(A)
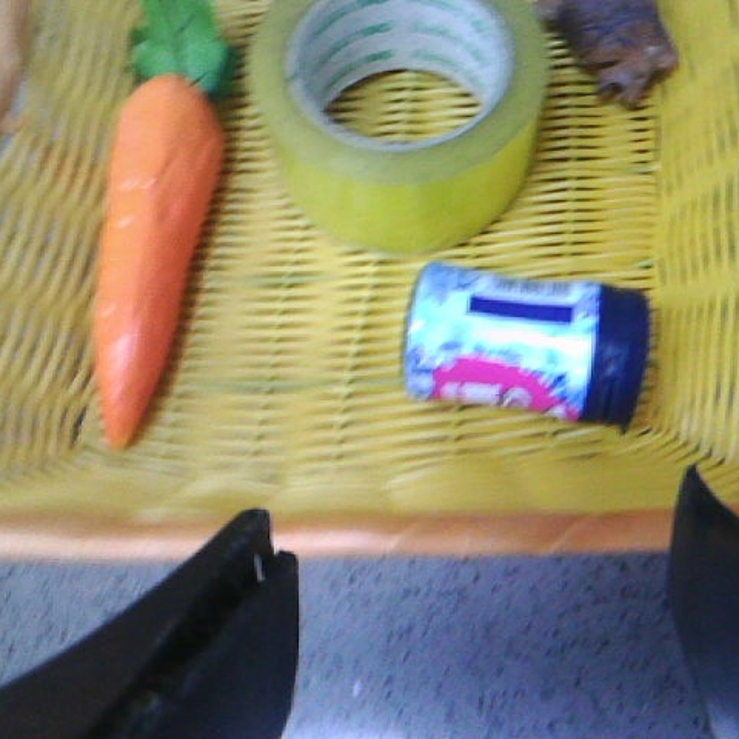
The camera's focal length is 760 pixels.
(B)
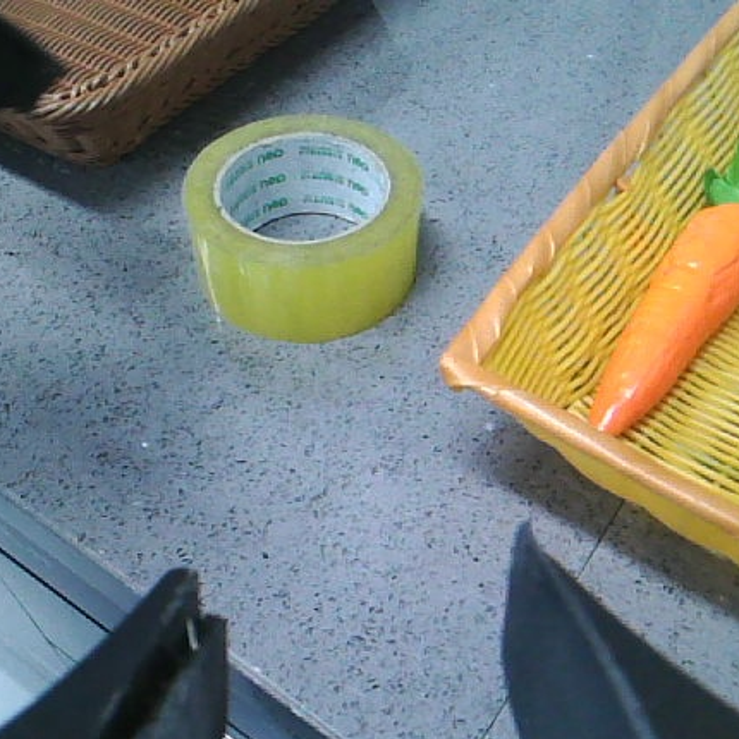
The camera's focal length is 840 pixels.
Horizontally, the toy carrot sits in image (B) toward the right.
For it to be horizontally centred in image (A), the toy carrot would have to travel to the right.
